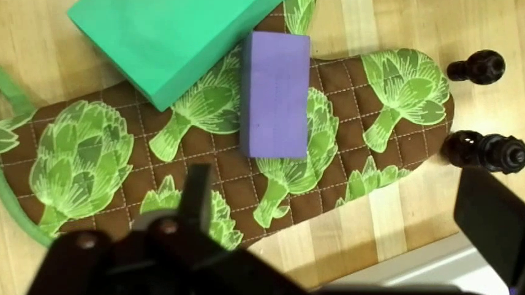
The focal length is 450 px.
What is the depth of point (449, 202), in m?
0.38
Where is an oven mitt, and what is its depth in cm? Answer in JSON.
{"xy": [88, 156], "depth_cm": 28.8}
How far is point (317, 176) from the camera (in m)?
0.32
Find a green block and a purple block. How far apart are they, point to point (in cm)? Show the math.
Green block: at (164, 32), depth ≈ 26.6 cm
Purple block: at (275, 52), depth ≈ 27.5 cm
Offset across the image ≈ 6.7 cm
Depth offset = 27.5 - 26.6 = 0.9 cm
Total distance = √(offset across the image² + depth offset²) = √(6.7² + 0.9²) = 6.8 cm
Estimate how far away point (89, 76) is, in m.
0.31
